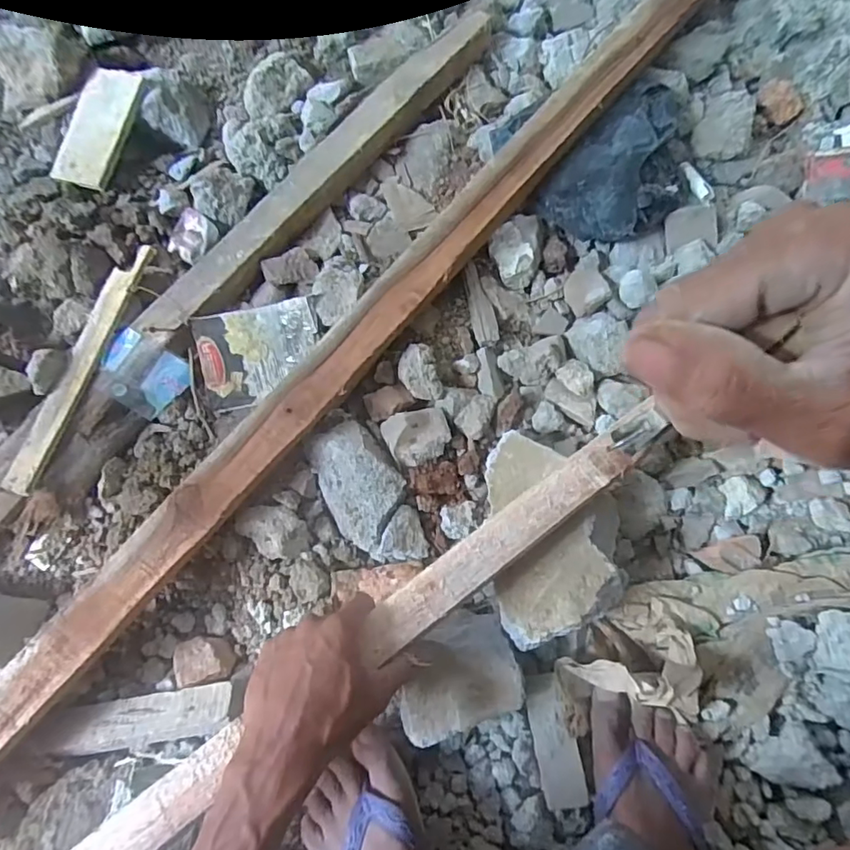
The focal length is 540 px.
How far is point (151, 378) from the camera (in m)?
0.583
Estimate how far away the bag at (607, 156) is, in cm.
65.3
